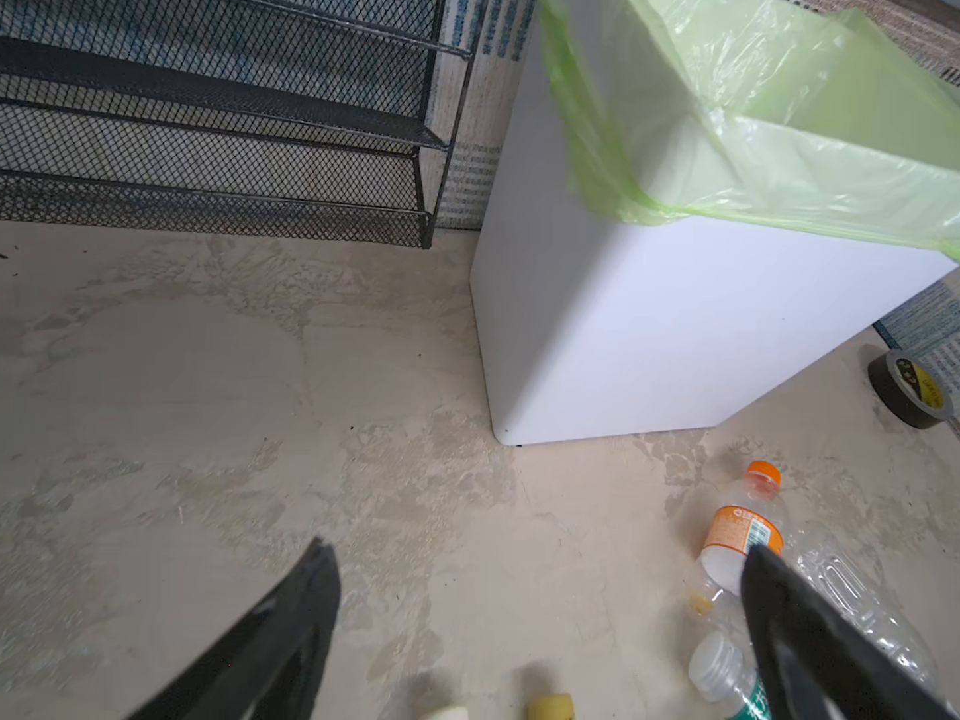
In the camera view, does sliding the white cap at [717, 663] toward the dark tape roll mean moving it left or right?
right
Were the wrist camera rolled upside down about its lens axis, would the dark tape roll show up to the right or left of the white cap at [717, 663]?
left
